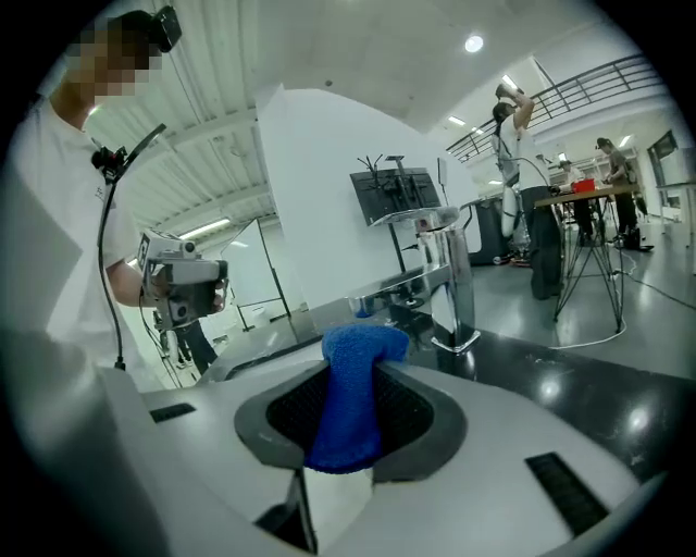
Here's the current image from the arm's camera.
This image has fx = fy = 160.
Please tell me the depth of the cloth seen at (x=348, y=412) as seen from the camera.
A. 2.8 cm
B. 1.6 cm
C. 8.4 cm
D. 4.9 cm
C
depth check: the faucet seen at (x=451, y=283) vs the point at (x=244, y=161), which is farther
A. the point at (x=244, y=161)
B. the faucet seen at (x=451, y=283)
A
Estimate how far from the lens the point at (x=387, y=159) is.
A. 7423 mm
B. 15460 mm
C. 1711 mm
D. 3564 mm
C
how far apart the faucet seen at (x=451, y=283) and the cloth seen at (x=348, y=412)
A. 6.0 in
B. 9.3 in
A
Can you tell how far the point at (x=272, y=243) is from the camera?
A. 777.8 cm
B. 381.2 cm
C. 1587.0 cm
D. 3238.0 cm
B
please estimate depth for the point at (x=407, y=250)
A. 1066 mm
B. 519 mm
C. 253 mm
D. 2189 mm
D
